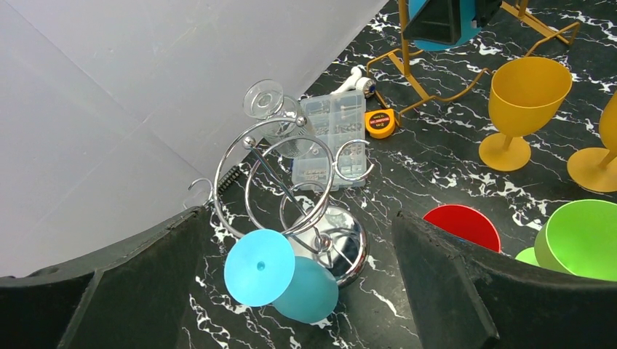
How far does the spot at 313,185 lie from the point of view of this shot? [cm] Close to 59 cm.
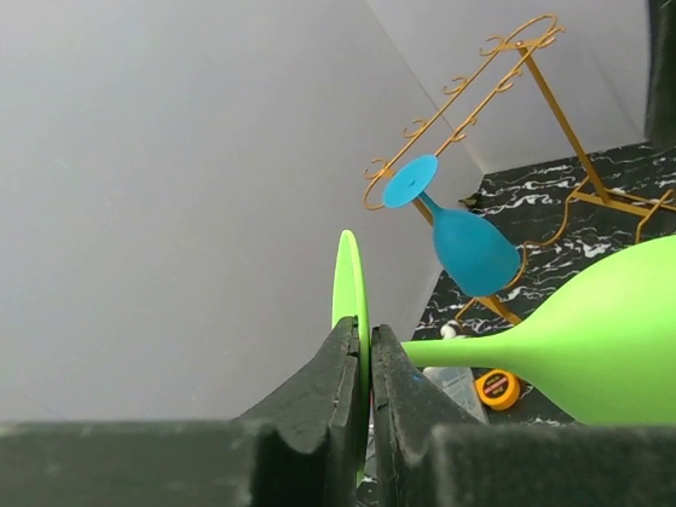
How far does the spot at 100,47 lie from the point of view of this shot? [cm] Close to 64 cm.
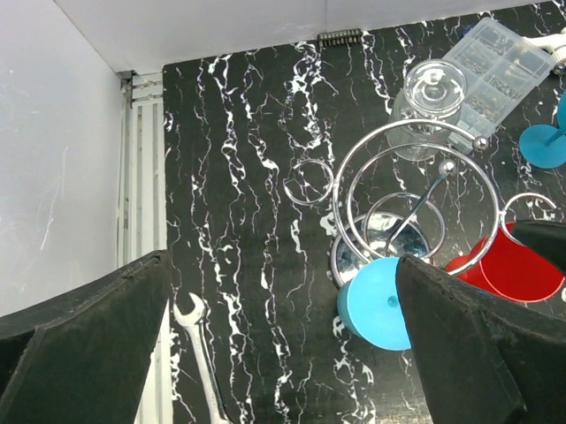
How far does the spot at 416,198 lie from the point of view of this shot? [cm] Close to 58 cm.
